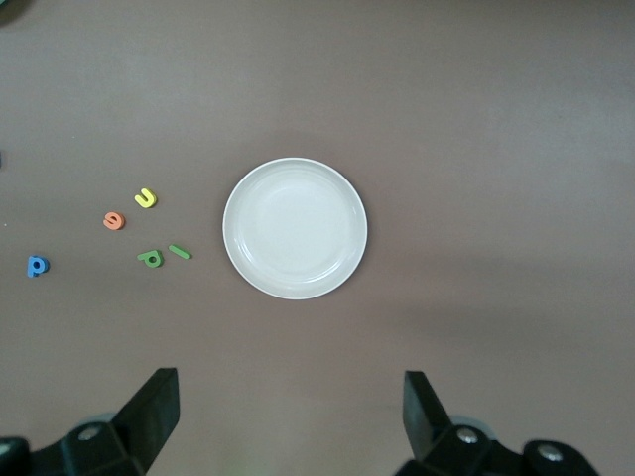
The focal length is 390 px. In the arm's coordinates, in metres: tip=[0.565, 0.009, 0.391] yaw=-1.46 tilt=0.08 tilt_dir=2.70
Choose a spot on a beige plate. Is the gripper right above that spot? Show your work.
Beige plate: at (295, 228)
Going straight down, the gripper lands at: (321, 230)
Offset right in the image ≈ -0.037 m
Offset up in the image ≈ 0.003 m
Image right, in the arm's axes = (cos(yaw), sin(yaw)) = (cos(-1.46), sin(-1.46)) = (0.111, -0.994)
Image up, in the arm's axes = (-sin(yaw), cos(yaw)) = (0.994, 0.111)
Move = offset right × image right + offset up × image up = -0.037 × (0.111, -0.994) + 0.003 × (0.994, 0.111) = (-0.001, 0.037) m
New position = tip + move = (0.565, 0.009) + (-0.001, 0.037) = (0.564, 0.046) m
Length of the move = √((-0.001)² + 0.037²) = 0.037 m
Lined up (within 0.02 m)? 0.037 ≥ 0.02, so no
